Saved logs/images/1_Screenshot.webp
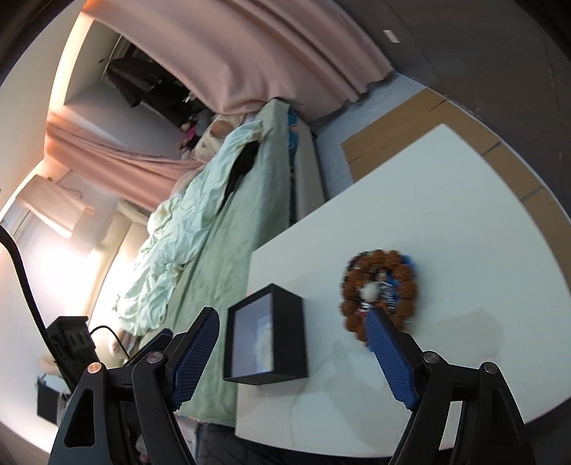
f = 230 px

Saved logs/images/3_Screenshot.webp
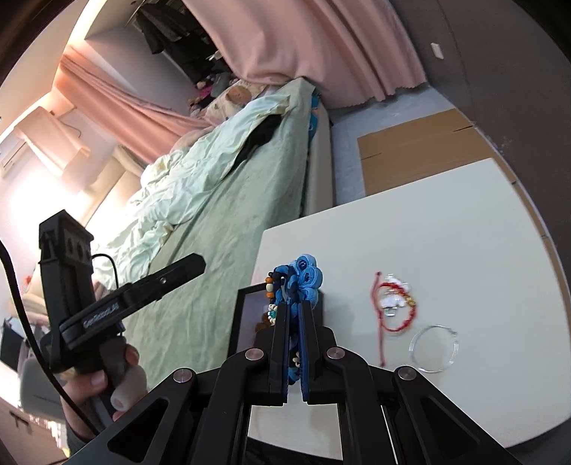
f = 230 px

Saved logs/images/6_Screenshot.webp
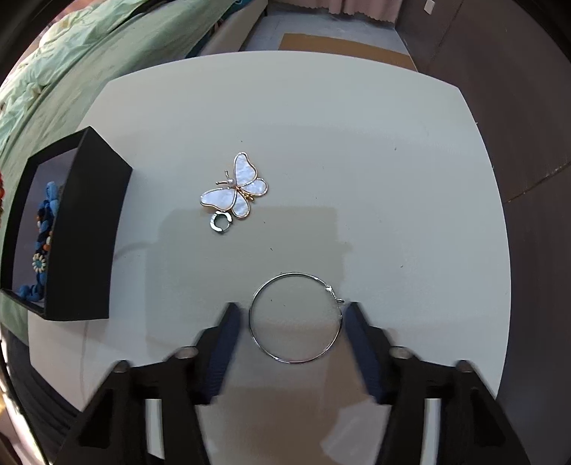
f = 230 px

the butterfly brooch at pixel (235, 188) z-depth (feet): 0.5
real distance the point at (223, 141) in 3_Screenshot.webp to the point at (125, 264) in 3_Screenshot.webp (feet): 2.5
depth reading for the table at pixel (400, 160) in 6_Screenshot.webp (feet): 0.5
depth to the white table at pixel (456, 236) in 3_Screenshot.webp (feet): 0.7
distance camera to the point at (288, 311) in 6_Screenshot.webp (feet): 0.4
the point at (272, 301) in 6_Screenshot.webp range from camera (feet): 0.4
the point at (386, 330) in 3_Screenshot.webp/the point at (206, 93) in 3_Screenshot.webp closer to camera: point at (386, 330) in 3_Screenshot.webp
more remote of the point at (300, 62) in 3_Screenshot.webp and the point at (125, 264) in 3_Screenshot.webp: point at (300, 62) in 3_Screenshot.webp
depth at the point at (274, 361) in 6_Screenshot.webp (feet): 0.4
